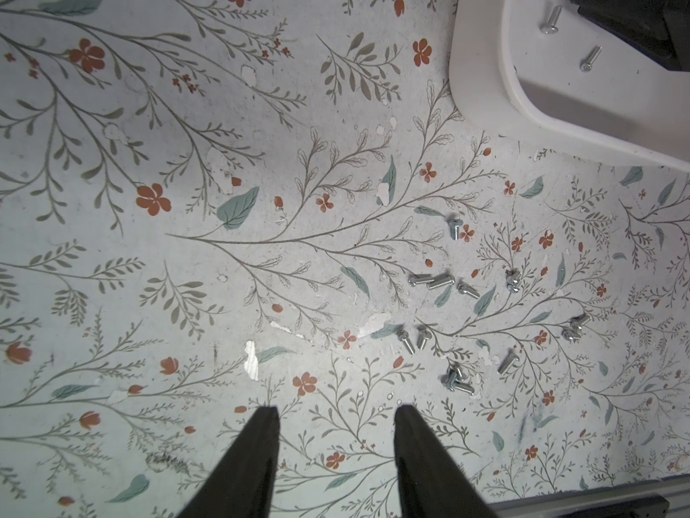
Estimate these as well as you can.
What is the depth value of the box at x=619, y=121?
The depth is 26.7 cm.
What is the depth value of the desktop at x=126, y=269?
The depth is 17.9 cm.
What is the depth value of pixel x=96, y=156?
The depth is 16.4 cm.
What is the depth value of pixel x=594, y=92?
The depth is 25.2 cm.
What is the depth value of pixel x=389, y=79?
The depth is 20.5 cm.
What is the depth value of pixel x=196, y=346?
The depth is 19.9 cm.
